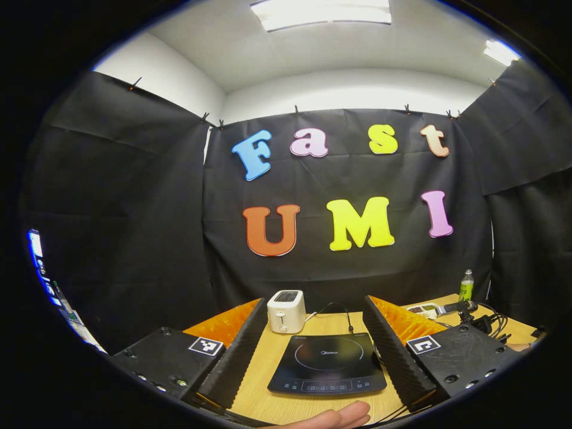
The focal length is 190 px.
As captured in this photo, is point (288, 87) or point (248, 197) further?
point (288, 87)

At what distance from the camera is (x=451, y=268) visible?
0.711 metres

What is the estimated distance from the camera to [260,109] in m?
1.713

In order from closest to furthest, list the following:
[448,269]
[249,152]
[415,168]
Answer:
[448,269] < [415,168] < [249,152]

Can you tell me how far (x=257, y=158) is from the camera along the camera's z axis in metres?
1.164

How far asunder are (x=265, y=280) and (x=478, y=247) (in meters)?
1.281

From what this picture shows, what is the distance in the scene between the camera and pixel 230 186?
115.2 cm

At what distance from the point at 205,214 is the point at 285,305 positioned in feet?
2.661

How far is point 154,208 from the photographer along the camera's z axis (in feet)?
2.757

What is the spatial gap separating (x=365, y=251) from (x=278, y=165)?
29.75 inches

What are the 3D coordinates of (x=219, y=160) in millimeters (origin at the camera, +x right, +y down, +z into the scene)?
(-470, -416, 1216)

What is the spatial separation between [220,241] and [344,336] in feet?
2.852

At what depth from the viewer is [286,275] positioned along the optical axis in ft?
3.232

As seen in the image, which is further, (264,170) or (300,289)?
(264,170)

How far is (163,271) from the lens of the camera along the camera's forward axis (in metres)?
0.793

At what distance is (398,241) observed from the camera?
2.864ft

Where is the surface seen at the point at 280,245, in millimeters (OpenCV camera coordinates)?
(-34, 192, 1022)

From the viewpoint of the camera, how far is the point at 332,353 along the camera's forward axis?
0.436 meters

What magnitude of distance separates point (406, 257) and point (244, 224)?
3.027 feet

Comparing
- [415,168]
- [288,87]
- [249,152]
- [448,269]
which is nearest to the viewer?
[448,269]

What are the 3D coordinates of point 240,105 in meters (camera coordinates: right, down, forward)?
(-0.595, -1.430, 1.855)

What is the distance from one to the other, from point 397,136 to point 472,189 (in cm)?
65.1

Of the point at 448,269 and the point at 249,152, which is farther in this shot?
the point at 249,152
